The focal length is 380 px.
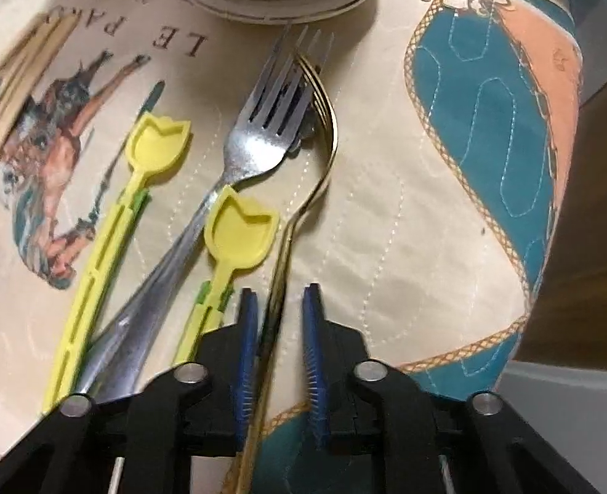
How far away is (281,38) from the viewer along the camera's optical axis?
150mm

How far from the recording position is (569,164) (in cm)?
14.9

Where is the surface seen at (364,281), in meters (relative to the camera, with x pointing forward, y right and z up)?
(0.132, 0.021, -0.012)

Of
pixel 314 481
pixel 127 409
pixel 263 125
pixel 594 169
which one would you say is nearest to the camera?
pixel 127 409

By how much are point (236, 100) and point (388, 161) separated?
0.07m

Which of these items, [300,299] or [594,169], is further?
[594,169]

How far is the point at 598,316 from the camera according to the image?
1.105 feet

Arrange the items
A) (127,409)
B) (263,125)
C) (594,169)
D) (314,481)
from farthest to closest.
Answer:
(594,169) → (263,125) → (314,481) → (127,409)

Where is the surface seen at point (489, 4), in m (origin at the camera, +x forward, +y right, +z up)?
(0.156, 0.104, 0.127)

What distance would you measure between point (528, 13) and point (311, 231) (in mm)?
177

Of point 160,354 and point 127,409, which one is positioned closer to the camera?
point 127,409

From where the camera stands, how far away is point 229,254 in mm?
129

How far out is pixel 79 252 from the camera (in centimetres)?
13.0

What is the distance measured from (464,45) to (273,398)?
17.4 cm

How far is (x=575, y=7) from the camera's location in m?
0.51

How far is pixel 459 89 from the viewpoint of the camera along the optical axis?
0.483 ft

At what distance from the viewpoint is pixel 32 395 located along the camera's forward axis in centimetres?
11.8

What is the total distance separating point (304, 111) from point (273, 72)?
0.085 ft

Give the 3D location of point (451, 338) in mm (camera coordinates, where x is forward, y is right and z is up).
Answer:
(128, 54, -34)

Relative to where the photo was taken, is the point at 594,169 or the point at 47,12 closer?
the point at 47,12

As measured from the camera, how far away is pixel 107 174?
136mm

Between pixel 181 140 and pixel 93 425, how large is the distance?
0.10 meters

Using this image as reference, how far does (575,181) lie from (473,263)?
49.9 centimetres
